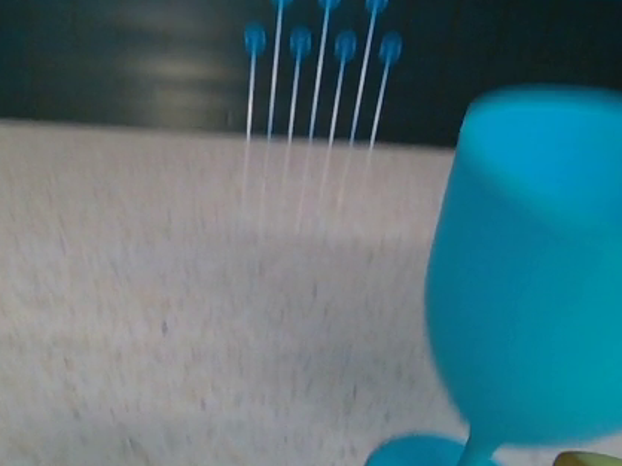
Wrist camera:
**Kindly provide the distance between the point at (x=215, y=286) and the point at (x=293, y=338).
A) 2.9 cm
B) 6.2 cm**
B) 6.2 cm

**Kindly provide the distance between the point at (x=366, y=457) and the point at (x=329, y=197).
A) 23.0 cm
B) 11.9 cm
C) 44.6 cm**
A) 23.0 cm

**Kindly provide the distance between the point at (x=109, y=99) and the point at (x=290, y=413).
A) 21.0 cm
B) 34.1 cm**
B) 34.1 cm

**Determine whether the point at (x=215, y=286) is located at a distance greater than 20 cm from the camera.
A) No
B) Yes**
B) Yes

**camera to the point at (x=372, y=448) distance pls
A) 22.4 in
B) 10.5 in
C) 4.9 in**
B) 10.5 in

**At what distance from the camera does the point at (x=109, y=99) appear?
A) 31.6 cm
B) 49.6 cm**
B) 49.6 cm

